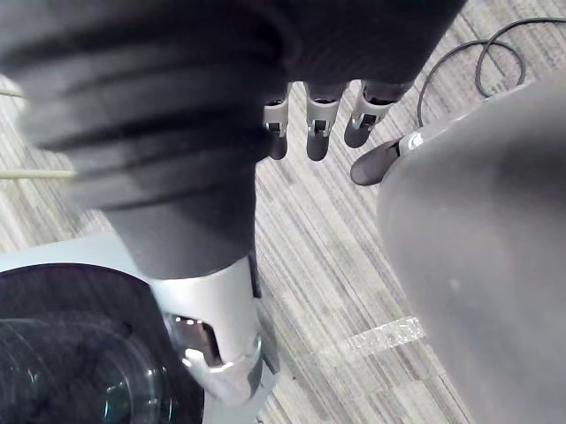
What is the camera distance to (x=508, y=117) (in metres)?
0.068

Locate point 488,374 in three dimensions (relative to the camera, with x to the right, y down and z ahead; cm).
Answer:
(5.1, 3.7, 6.3)

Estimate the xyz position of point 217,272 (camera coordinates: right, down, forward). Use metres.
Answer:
(-0.013, 0.011, 0.058)

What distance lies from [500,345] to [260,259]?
0.666 meters

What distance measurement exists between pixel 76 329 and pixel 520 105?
2.045ft

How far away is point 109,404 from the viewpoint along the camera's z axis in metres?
0.470

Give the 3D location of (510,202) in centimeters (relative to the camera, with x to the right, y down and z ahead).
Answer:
(5.6, -0.5, 6.3)

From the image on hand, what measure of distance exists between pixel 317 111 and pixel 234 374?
12.3 centimetres

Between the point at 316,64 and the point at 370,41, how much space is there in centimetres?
1.3

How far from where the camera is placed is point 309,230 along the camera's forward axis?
65.1 centimetres

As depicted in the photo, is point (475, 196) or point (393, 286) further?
point (393, 286)

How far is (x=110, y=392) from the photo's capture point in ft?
1.571

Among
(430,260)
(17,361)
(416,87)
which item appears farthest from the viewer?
(416,87)

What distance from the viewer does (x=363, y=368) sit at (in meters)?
0.651

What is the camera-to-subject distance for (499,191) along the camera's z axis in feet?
0.216

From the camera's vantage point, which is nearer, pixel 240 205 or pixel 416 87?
pixel 240 205

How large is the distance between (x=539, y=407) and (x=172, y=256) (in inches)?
4.08

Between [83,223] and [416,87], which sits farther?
[83,223]

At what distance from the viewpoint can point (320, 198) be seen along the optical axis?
0.629m

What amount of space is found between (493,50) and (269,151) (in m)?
0.639

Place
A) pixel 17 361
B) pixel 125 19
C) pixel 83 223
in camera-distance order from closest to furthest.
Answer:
pixel 125 19
pixel 17 361
pixel 83 223

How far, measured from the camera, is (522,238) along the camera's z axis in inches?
2.35

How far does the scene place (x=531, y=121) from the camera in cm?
6.2
